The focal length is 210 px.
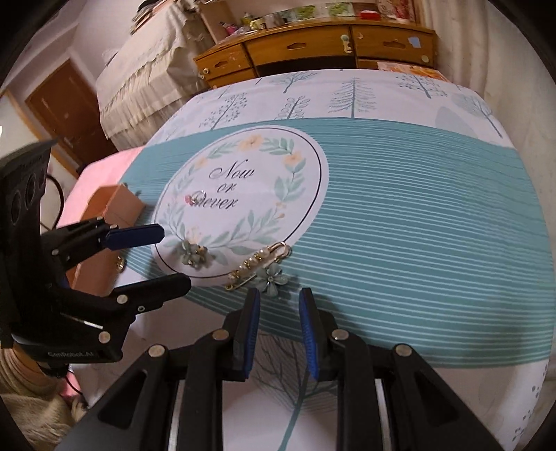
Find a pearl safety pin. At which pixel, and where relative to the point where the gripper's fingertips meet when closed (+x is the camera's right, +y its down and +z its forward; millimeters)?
[255, 263], offset (-18, -19, 22)

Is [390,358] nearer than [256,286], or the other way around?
[390,358]

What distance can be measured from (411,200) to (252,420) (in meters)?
0.191

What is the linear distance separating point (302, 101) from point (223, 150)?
5.17 inches

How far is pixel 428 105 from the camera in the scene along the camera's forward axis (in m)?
0.184

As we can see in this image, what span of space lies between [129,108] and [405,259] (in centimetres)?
188.9

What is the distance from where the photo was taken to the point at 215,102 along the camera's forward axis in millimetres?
352

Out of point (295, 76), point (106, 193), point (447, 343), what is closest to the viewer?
point (447, 343)

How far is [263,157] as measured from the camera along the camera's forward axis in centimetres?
20.8

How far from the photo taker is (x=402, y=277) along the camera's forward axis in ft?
0.380

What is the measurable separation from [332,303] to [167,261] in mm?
151

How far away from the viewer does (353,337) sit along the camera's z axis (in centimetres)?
7.5

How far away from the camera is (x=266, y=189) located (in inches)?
7.24

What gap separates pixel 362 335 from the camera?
0.355 ft

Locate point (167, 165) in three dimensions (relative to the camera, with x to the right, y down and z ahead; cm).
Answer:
(-16.9, -11.2, 27.7)

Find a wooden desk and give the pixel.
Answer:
(313, 52)

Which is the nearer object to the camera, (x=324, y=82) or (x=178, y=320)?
(x=178, y=320)

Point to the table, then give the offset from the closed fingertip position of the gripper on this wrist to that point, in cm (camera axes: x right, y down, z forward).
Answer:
[452,226], offset (12.5, -4.6, -1.2)

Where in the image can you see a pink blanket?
(101, 167)

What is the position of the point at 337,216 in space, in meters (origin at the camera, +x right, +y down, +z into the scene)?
(0.043, -0.016, 0.150)

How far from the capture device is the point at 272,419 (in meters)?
0.096
